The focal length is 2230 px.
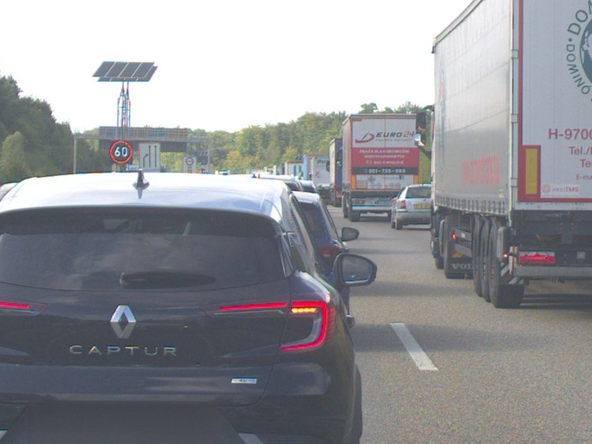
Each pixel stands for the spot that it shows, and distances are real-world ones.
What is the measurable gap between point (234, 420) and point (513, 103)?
18738mm

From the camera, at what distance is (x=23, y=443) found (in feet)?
26.3

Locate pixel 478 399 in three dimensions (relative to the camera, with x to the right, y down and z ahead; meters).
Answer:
(1.26, 1.22, 15.47)

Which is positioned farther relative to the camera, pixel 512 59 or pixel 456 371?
pixel 512 59

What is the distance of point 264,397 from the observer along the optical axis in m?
8.06

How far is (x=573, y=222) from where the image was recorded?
23991 millimetres

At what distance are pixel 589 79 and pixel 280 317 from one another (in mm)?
16215

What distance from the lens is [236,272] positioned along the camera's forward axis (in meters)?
8.26

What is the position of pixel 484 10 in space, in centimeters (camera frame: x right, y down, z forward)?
(264, -294, 3128)

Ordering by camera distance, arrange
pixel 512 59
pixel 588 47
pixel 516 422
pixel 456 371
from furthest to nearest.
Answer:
1. pixel 512 59
2. pixel 588 47
3. pixel 456 371
4. pixel 516 422

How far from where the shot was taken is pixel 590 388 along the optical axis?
54.9 ft

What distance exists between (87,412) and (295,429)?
2.46 ft

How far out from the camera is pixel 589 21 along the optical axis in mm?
23859

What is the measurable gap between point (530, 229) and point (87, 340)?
1622 cm

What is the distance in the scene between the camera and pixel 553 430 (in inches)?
547

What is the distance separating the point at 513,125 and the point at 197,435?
18633 mm

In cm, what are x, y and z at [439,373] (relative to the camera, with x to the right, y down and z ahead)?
(114, 121, 1784)

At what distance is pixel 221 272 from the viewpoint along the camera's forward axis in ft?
27.3

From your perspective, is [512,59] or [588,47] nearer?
[588,47]

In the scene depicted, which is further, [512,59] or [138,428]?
[512,59]

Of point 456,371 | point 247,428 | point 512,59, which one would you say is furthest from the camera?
point 512,59

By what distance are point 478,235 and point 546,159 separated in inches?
416

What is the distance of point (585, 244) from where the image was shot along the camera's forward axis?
23875 millimetres
